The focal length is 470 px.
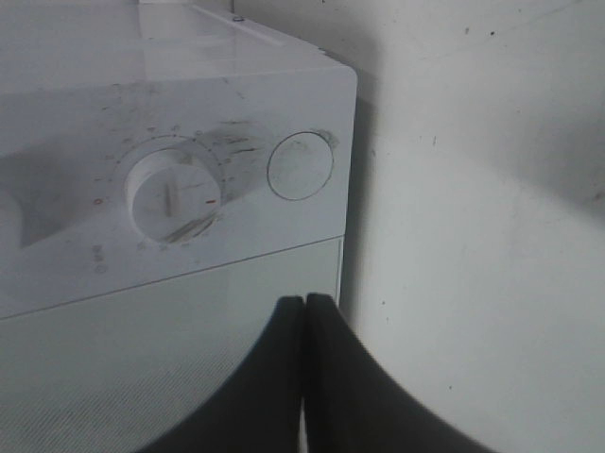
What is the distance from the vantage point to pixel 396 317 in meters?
0.258

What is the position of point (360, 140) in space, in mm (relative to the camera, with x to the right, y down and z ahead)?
(33, -38, 265)

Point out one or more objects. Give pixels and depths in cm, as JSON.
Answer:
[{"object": "microwave", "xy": [190, 113], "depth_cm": 19.8}]

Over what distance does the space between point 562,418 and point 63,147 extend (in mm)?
206

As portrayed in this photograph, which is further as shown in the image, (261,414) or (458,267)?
(458,267)

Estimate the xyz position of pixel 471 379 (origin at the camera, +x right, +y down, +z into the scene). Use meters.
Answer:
(0.074, 0.075, 0.208)

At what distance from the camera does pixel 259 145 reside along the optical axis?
8.54 inches

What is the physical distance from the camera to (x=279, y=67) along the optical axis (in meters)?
0.216

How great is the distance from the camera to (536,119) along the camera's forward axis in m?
0.158

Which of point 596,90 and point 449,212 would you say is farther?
point 449,212

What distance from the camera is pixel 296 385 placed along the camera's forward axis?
0.079 m

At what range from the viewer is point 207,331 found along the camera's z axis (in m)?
0.251

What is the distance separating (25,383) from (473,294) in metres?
0.203

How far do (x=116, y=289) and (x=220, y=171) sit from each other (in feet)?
0.236

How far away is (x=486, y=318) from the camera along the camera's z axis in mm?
193

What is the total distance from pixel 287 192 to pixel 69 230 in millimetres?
98

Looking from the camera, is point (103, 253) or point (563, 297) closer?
point (563, 297)

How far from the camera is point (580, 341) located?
154mm
